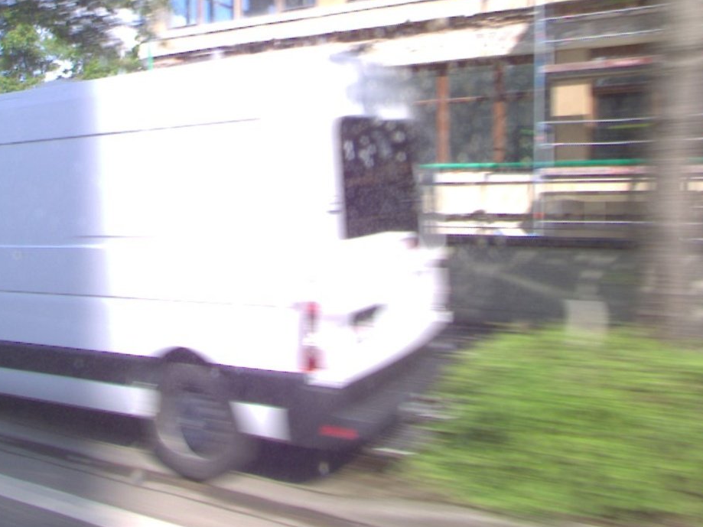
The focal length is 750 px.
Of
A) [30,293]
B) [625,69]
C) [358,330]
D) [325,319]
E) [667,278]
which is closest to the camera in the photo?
[30,293]

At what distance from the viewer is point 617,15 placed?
4.47 metres

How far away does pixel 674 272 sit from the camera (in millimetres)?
7954

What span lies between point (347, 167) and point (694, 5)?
3.30 m

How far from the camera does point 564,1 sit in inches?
172

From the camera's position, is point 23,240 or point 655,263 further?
point 655,263

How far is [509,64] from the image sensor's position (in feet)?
51.8

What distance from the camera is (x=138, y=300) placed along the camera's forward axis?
447cm

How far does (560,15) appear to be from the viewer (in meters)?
4.41

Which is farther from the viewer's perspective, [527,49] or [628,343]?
[527,49]

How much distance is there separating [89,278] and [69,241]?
31 cm

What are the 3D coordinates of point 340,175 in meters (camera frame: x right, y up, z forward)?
(-0.10, 0.63, 5.58)

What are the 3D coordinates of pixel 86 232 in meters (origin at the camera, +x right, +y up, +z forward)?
(-1.71, 0.19, 4.66)

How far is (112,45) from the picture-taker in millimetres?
9173

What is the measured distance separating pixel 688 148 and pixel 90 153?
14347 mm

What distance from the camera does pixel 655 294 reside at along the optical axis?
804 cm

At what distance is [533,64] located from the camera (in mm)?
17252

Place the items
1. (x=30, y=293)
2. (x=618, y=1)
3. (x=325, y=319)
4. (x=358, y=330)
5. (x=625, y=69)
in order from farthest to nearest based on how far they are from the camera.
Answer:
(x=625, y=69)
(x=358, y=330)
(x=325, y=319)
(x=30, y=293)
(x=618, y=1)

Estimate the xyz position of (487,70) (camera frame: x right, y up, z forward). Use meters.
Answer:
(3.14, 4.38, 17.99)

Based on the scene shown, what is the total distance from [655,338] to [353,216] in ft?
12.8

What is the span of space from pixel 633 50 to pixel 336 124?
1291cm

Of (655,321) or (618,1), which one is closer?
(618,1)

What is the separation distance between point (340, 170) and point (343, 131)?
1.02 ft
